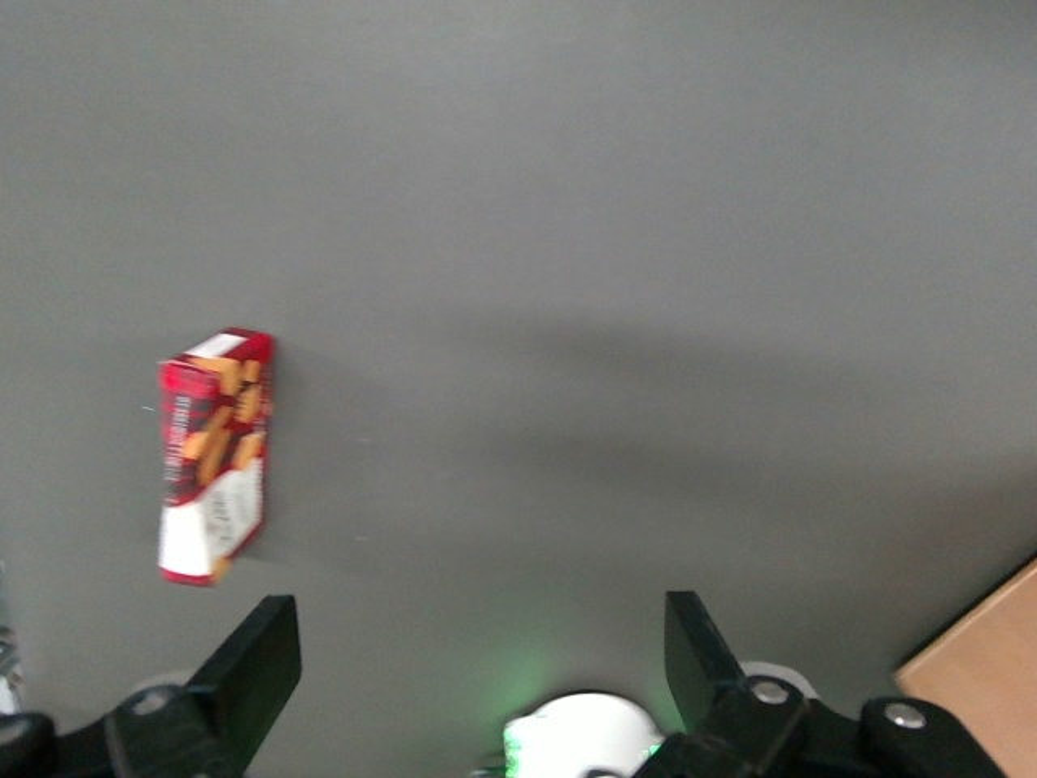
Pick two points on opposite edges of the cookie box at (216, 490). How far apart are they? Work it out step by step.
Real size ≈ 22.0 cm
Endpoints: (216, 334), (216, 581)
Size in pixels = 581 - 334 = 247 px
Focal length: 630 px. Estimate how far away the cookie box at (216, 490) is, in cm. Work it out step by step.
Distance from the camera = focal length * real size / size in pixels = 630 * 22.0 / 247 = 56.1 cm
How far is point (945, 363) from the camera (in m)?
0.55
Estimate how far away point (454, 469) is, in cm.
61.2
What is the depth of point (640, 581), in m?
0.65
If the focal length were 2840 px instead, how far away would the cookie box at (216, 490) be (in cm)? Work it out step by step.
Distance from the camera = focal length * real size / size in pixels = 2840 * 22.0 / 247 = 253.0 cm
